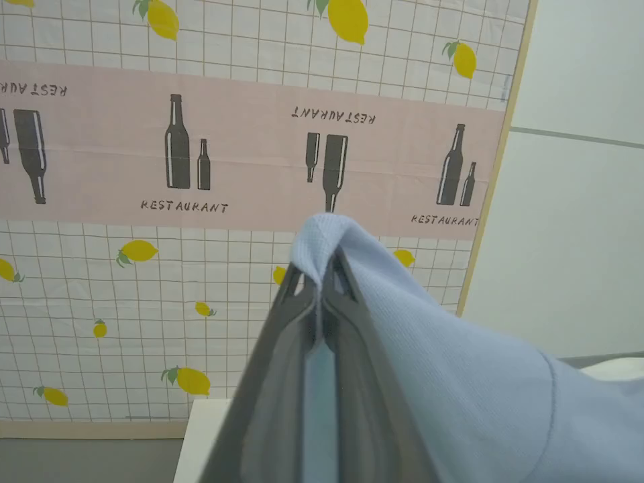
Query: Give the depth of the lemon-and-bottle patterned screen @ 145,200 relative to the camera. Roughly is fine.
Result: roughly 62 cm
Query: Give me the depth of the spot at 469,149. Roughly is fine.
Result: roughly 70 cm
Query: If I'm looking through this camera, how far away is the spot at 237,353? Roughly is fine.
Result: roughly 77 cm
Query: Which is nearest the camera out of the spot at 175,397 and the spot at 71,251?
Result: the spot at 71,251
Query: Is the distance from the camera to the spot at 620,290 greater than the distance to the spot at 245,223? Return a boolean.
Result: true
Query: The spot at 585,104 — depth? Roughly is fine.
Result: roughly 91 cm
